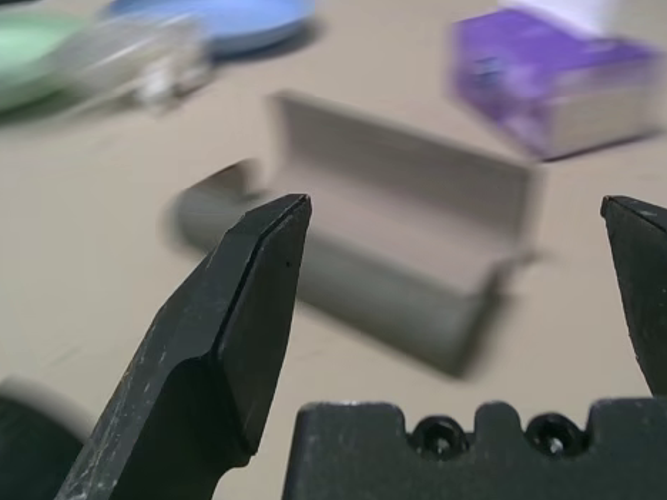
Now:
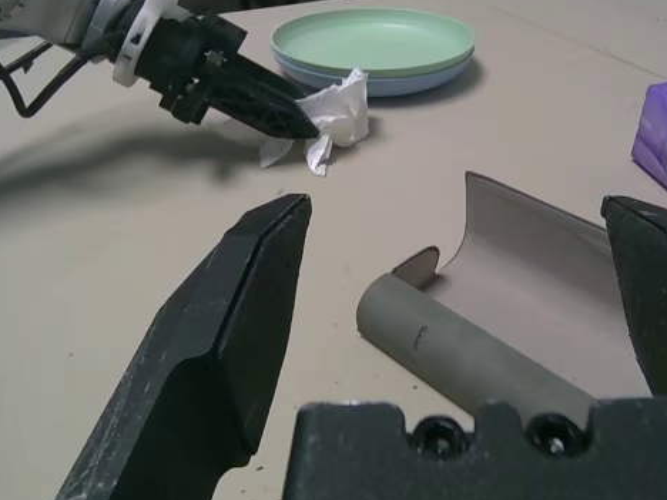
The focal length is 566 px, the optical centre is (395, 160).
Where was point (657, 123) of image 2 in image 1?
[462, 51]
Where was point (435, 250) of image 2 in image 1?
[253, 163]
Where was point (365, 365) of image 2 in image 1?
[186, 264]
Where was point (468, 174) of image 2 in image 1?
[281, 94]
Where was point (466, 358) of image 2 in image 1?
hidden
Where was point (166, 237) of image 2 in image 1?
out of view
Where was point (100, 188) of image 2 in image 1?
out of view
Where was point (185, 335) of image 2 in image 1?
on the gripper
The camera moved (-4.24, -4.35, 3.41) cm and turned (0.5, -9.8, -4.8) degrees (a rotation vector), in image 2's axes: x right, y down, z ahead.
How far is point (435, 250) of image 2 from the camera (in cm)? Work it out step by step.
Match in image 1: (253, 163)
Lens distortion: small
Without the rotation = (253, 163) rotated by (-0.5, 9.8, 4.8) degrees = (353, 160)
Parallax in y = 160 - 250 = -90 px
Pixels from centre = 160 - 160 = 0 px
Depth = (focal length × move down - pixels from centre × move ahead) / parallax = (566 × (-4.35) - 0 × 3.41) / (-90) = (-2462.1 - 0) / (-90) = -2462.1 / (-90) = 27.4 cm
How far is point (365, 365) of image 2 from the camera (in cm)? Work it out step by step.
Match in image 1: (186, 264)
Lens distortion: small
Without the rotation = (186, 264) rotated by (-0.5, 9.8, 4.8) degrees = (282, 251)
Parallax in y = 251 - 365 = -114 px
Pixels from centre = 251 - 160 = 91 px
Depth = (focal length × move down - pixels from centre × move ahead) / parallax = (566 × (-4.35) - 91 × 3.41) / (-114) = (-2462.1 - 310.31) / (-114) = -2772.41 / (-114) = 24.3 cm
